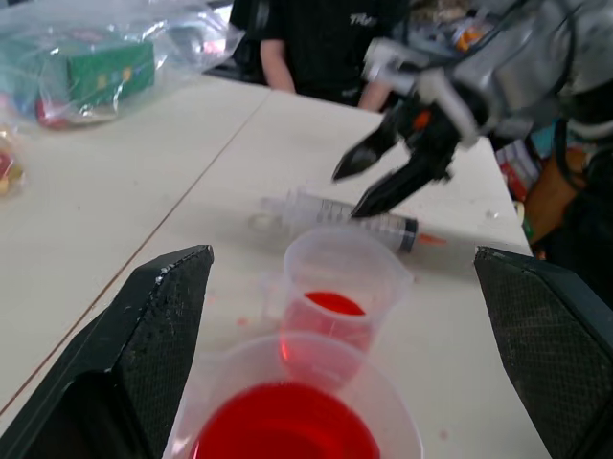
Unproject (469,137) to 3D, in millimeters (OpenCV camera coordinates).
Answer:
(119, -69, 276)

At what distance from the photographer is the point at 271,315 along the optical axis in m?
0.287

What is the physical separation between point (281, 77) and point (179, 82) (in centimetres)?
49.4

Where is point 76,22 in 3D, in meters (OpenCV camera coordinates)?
(-0.292, -0.264, 0.470)

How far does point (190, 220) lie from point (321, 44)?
0.808 m

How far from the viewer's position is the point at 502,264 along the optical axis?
0.088m

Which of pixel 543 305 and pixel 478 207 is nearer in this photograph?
pixel 543 305

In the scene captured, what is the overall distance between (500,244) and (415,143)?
0.199m

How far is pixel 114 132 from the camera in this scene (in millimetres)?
467

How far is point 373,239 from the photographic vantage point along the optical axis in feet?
1.164

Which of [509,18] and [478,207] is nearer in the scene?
[509,18]

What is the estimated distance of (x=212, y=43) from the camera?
595 millimetres

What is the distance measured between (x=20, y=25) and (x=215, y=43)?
0.256m

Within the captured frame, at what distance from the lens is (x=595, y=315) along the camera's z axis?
64 millimetres

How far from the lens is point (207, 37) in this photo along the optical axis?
59.0 centimetres

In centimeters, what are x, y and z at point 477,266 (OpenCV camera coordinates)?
(4.5, 0.9, 10.1)

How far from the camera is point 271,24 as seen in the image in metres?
1.002

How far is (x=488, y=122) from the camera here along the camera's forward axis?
0.276 meters

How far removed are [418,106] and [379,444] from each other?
0.227 m

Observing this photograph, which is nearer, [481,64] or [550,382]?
[550,382]

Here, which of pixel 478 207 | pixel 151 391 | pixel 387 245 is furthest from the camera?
pixel 478 207

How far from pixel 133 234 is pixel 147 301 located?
297 mm

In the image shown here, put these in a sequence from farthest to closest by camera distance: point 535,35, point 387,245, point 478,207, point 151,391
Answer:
point 478,207, point 387,245, point 535,35, point 151,391
